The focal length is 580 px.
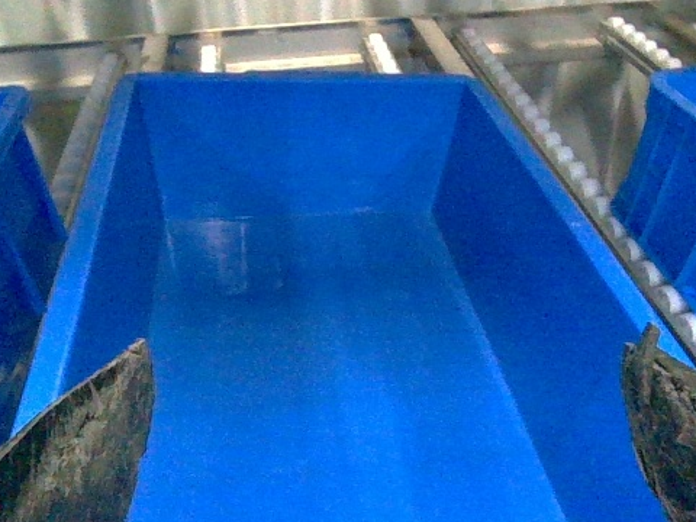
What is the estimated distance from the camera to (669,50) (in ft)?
3.284

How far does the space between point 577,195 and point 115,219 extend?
48.7cm

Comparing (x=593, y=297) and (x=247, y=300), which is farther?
(x=247, y=300)

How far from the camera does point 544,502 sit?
1.395ft

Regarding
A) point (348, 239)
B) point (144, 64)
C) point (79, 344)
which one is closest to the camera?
point (79, 344)

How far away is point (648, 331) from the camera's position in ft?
0.317

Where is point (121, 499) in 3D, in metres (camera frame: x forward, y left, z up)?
(0.091, 0.036, -0.038)

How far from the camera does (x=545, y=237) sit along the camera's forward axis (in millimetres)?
437

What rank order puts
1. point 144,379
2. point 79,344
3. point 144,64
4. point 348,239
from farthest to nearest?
point 144,64
point 348,239
point 79,344
point 144,379

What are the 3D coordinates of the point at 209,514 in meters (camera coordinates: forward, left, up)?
(0.408, 0.097, -0.177)

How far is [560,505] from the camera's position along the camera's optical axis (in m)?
0.419

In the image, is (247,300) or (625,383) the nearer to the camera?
(625,383)

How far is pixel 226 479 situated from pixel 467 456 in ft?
0.604

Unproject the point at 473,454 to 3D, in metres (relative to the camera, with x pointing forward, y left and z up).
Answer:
(0.457, -0.097, -0.150)

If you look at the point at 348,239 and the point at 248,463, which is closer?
the point at 248,463

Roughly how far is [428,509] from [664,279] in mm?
348

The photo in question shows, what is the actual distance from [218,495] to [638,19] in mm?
1109

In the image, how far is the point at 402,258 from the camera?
636 mm

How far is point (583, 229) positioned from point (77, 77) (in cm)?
88.4

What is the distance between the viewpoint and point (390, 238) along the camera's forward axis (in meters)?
0.659

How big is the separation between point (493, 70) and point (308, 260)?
492 mm

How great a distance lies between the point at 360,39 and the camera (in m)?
1.015

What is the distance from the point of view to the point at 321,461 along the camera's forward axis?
0.445m
